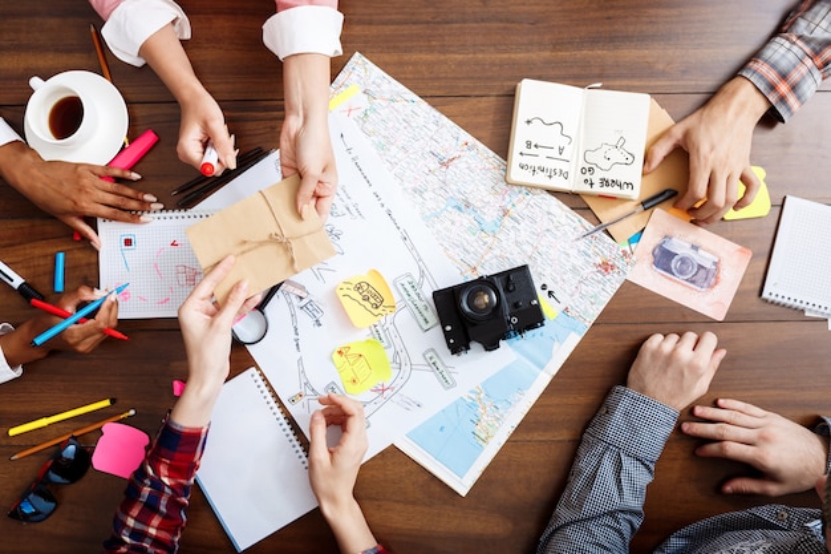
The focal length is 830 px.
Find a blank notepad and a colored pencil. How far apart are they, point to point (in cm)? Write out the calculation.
Blank notepad: at (254, 462), depth ≈ 108.8 cm
Colored pencil: at (73, 435), depth ≈ 109.9 cm
Gap across the image ≈ 24.3 cm
Depth gap = 109.9 - 108.8 = 1.1 cm
Straight-line distance = √(gap across the image² + depth gap²) = √(24.3² + 1.1²) = 24.3 cm
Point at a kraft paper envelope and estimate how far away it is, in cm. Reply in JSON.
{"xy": [262, 239], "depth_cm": 98.1}
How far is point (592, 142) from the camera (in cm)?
110.6
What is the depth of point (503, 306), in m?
1.063
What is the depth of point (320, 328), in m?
1.100
